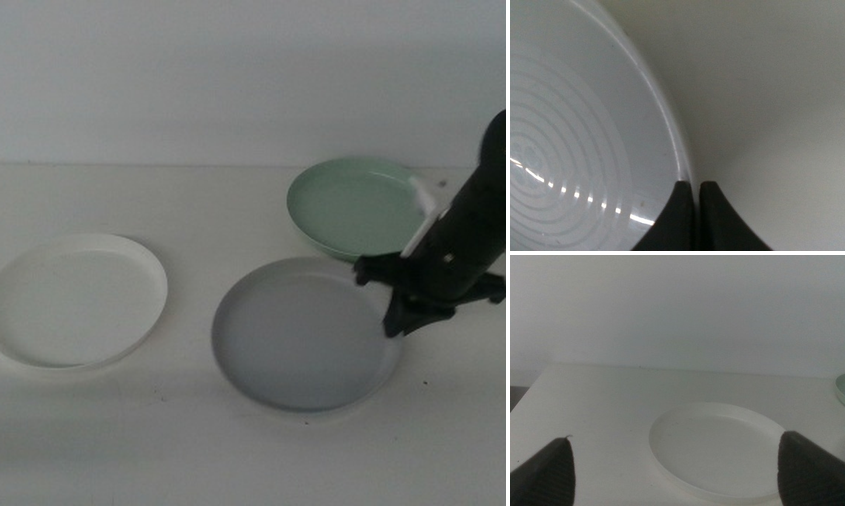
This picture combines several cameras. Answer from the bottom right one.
**How far apart are the fingertips and the white bowl at (717, 447) in centimeters?**
About 33.4 cm

